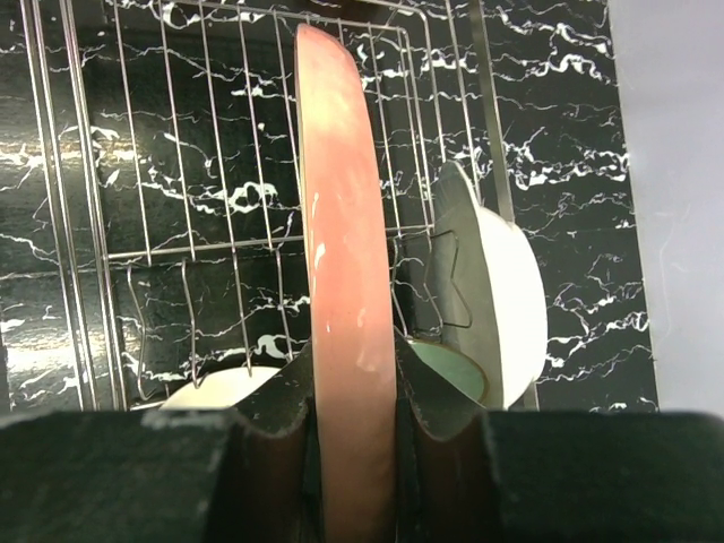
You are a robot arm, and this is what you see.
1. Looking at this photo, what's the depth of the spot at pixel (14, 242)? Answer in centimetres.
30.4 centimetres
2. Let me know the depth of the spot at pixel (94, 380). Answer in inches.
12.5 inches
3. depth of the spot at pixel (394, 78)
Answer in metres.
0.447 metres
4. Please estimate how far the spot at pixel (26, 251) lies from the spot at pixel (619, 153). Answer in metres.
0.669 metres
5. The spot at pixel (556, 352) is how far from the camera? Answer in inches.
20.6 inches
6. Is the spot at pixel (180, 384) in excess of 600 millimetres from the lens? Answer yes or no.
No
